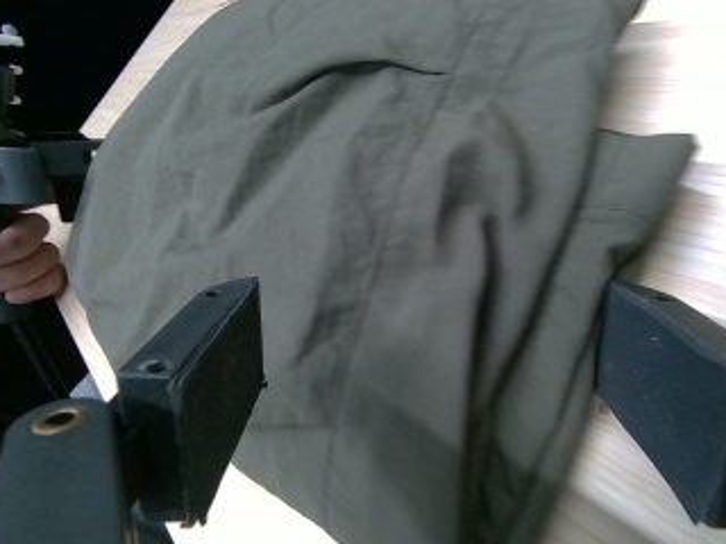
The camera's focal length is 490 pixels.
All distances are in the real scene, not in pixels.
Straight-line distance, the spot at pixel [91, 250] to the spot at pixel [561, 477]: 209 millimetres.
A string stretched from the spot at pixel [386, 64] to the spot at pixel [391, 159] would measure 33 millimetres.
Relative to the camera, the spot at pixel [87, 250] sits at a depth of 224 millimetres.
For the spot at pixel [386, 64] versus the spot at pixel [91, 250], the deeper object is the spot at pixel [91, 250].
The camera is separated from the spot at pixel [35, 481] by 54 millimetres.
